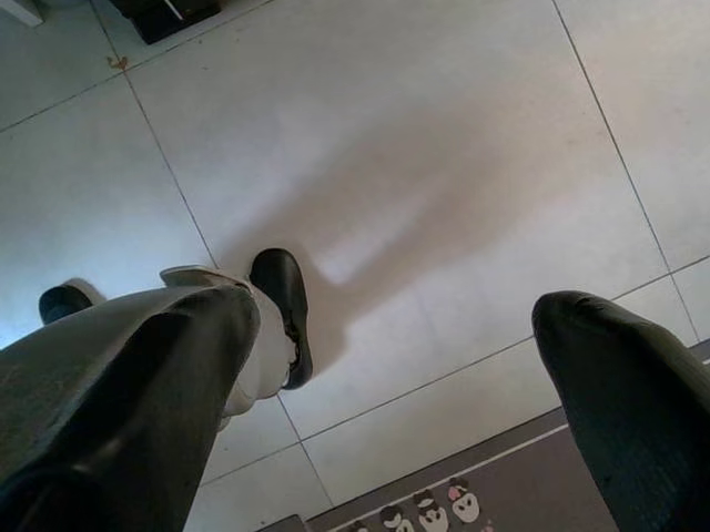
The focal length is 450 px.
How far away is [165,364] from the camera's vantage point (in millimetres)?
65

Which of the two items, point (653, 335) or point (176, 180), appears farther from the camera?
point (176, 180)

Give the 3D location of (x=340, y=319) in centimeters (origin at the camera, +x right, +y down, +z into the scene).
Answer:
(-1.7, 8.1, 63.4)

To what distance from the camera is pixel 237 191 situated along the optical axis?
0.62 m

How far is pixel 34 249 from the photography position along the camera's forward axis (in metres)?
0.63

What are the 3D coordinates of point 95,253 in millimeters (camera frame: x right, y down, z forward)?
(-360, -13, 627)

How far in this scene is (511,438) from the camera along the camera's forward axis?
25.24 inches

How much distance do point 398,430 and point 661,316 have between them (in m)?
0.41

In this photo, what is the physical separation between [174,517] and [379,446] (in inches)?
24.49

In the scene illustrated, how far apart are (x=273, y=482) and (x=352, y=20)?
0.66 m

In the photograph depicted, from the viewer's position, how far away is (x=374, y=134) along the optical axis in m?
0.61

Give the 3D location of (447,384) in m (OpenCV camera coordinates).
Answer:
(0.138, 0.174, 0.638)

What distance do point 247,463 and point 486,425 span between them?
0.35 m

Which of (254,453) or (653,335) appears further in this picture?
(254,453)

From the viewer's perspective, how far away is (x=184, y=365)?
2.75 inches

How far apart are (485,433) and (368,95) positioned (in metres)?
0.50

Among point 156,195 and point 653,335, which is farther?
point 156,195

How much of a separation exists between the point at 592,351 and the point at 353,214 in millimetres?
547

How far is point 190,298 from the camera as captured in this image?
8.6 cm

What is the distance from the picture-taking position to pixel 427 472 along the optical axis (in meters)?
0.65

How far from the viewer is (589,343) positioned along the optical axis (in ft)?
0.26
